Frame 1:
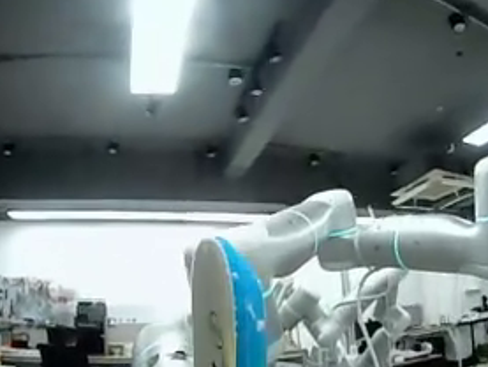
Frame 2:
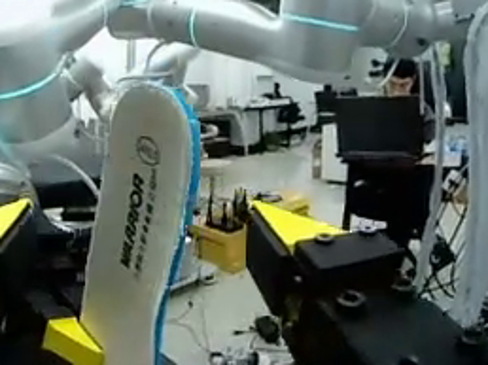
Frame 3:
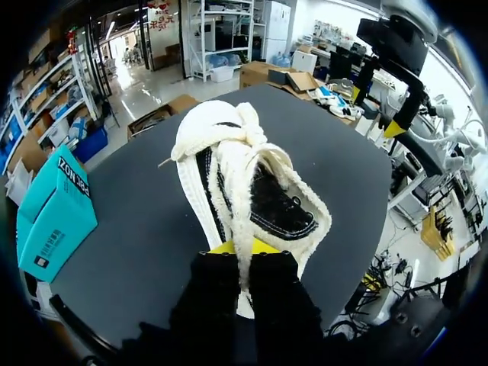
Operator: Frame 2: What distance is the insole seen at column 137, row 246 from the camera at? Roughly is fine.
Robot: Roughly 0.2 meters.
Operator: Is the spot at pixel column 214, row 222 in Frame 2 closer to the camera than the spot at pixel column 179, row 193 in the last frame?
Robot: No.
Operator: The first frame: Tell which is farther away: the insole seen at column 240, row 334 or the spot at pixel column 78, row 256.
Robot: The spot at pixel column 78, row 256.
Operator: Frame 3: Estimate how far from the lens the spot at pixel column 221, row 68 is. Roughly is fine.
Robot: Roughly 2.5 meters.
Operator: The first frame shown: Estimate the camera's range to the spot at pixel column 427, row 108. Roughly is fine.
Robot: Roughly 4.1 meters.
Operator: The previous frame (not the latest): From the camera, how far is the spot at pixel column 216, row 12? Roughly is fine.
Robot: Roughly 0.6 meters.
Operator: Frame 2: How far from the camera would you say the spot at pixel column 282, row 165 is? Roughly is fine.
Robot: Roughly 5.4 meters.
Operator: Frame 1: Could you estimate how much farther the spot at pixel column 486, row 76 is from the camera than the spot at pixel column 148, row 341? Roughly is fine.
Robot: Roughly 3.0 meters.
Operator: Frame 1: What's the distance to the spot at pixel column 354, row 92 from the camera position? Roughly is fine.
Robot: Roughly 4.0 meters.
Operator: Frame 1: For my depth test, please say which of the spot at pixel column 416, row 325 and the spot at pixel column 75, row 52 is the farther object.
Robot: The spot at pixel column 416, row 325.
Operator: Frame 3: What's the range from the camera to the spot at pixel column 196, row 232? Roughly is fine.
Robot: Roughly 0.3 meters.
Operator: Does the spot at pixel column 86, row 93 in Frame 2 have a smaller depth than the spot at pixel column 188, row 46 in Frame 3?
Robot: Yes.
